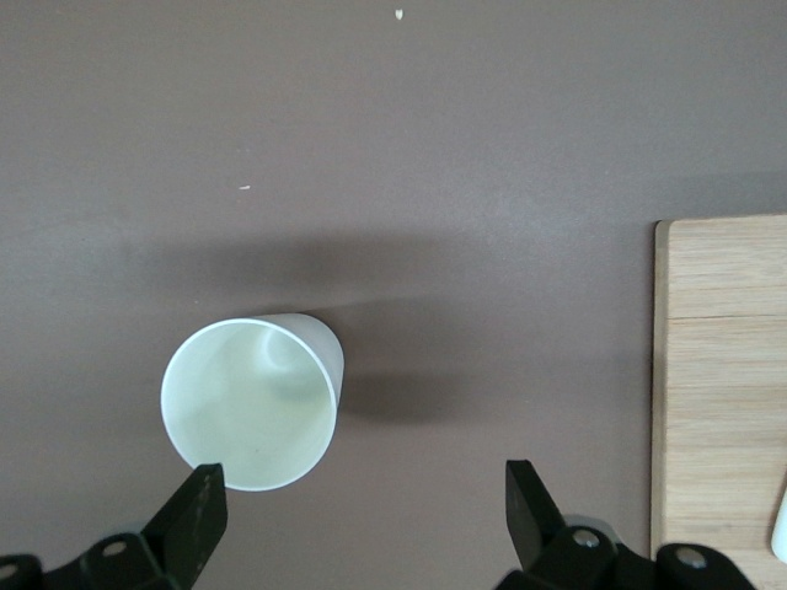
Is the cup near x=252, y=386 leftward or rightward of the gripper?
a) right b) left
b)

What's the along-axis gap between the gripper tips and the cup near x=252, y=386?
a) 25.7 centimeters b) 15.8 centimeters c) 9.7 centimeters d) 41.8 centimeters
c)

